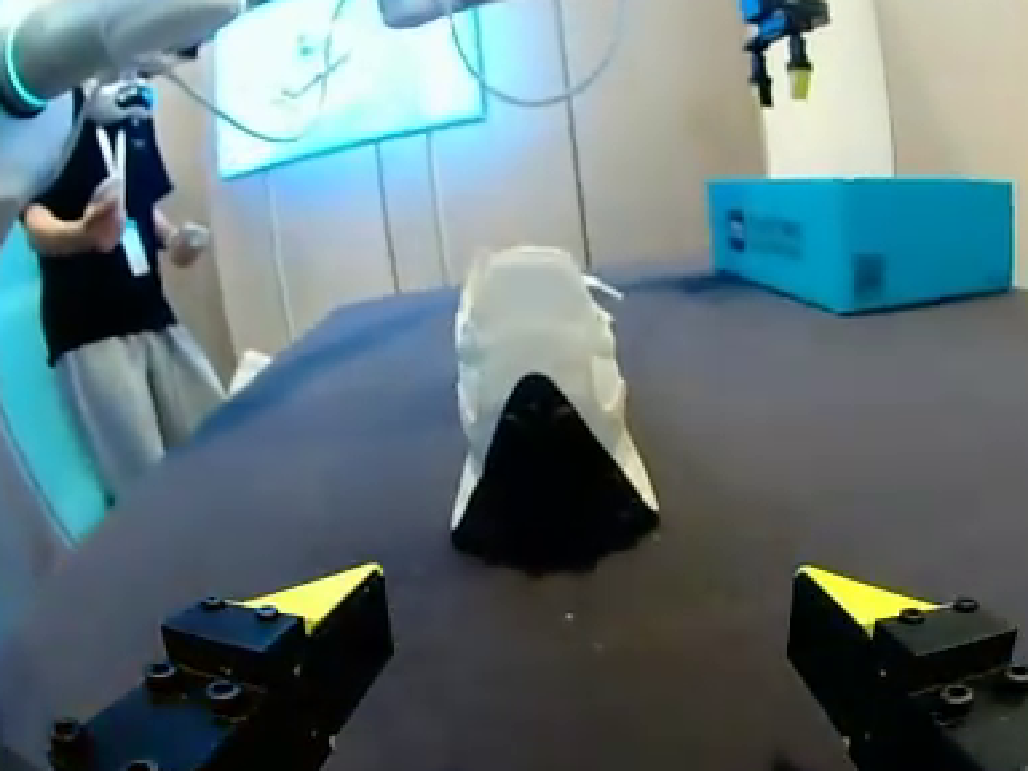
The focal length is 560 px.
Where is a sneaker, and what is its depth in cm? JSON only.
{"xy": [539, 408], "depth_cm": 20.8}
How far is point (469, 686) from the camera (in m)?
0.161
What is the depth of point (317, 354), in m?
0.634
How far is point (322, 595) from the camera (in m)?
0.094
